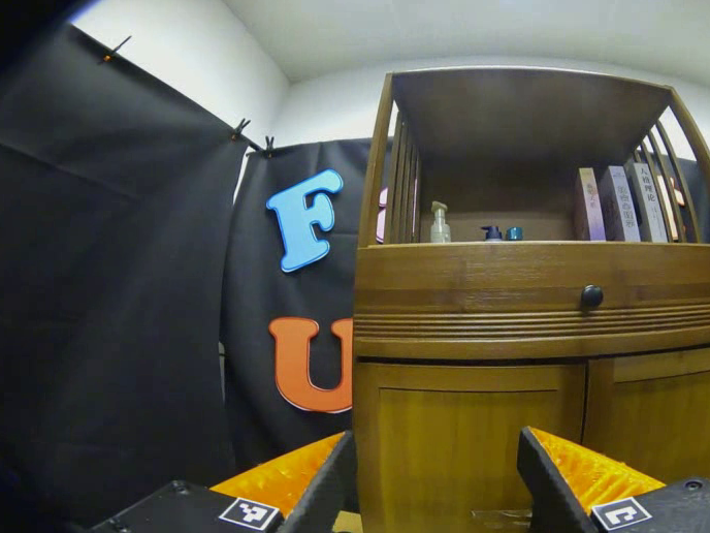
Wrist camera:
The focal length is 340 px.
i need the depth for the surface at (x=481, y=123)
620 millimetres

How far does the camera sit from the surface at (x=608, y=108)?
464 millimetres

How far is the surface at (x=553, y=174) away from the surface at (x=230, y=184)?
936 millimetres

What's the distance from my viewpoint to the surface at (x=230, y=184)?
973 millimetres

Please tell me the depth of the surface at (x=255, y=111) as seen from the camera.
1589 millimetres

